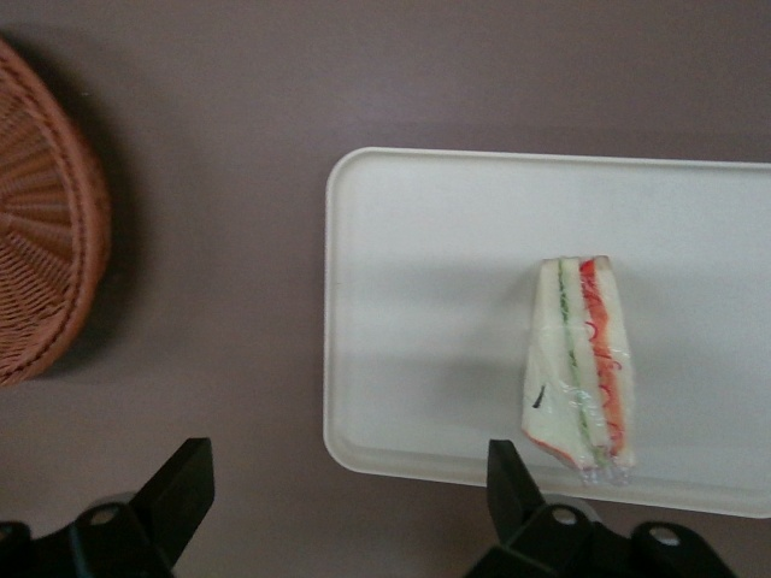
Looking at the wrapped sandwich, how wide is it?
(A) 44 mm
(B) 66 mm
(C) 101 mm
(B)
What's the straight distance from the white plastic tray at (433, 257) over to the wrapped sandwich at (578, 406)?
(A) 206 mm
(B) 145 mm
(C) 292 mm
(B)
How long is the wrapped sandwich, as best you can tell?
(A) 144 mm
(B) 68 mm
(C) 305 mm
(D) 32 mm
(A)
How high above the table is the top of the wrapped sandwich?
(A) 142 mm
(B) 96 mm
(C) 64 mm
(B)
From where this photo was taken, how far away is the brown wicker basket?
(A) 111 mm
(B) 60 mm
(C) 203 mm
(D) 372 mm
(D)
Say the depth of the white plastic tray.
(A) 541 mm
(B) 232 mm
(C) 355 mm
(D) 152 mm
(C)
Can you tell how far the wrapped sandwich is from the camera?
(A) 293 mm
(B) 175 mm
(A)
